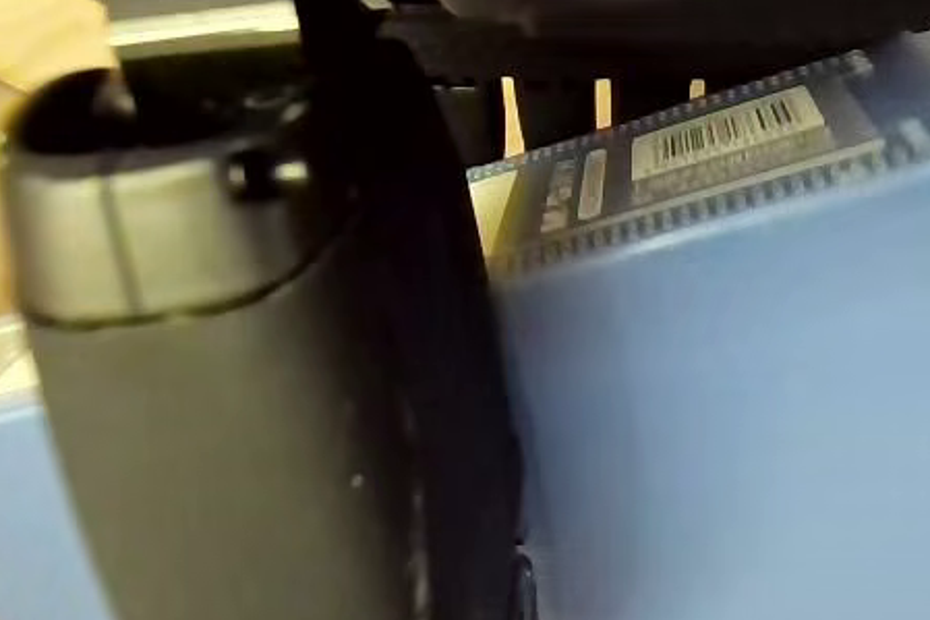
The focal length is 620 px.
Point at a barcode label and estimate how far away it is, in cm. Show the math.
Pixel: (773, 117)
Endpoints: (632, 160), (814, 105)
Size in pixels = √((814 − 632)² + (160 − 105)²) = 190 px
True size ≈ 2.3 cm
Distance from the camera = focal length × true size / size in pixels = 620 × 2.3 / 190 = 7.5 cm
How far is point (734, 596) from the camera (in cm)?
9.2
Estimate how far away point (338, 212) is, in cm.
4.6
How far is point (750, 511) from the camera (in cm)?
8.5
